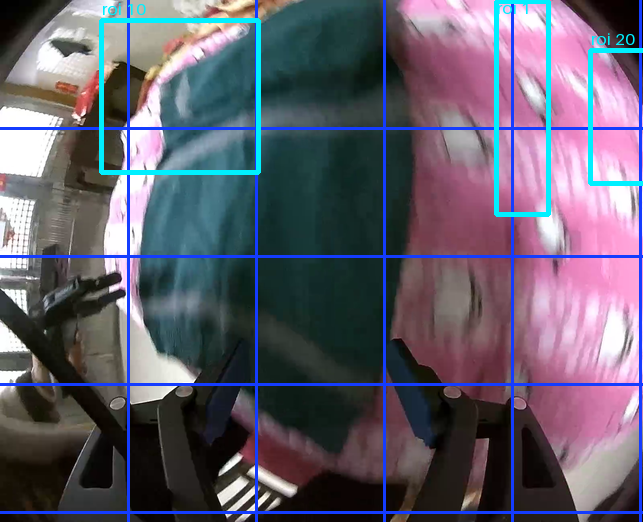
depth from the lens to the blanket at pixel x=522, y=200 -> 146 millimetres, roughly.
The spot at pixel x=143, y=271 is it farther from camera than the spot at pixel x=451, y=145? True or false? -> True
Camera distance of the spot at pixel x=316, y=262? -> Roughly 206 millimetres from the viewpoint.
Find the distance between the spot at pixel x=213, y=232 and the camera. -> 266 millimetres, roughly.
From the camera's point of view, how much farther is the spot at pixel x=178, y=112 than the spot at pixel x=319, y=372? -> Something like 86 millimetres.
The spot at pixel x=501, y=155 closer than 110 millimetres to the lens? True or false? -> False
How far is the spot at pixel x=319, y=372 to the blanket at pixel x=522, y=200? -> About 231 millimetres.
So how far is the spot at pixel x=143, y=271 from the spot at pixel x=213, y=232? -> 193 millimetres or so.
